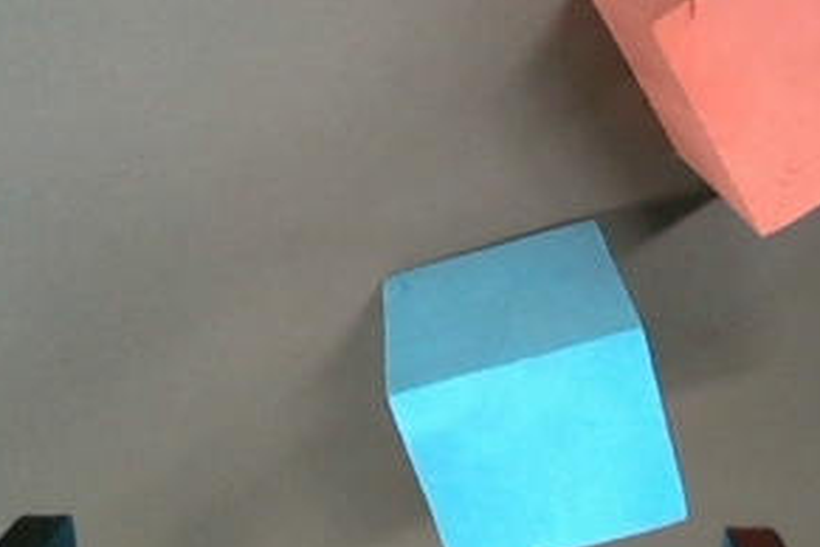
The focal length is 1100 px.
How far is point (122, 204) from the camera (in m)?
0.282
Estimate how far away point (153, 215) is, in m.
0.285
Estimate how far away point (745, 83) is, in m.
0.234
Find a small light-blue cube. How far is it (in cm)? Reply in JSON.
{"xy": [531, 396], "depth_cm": 25.2}
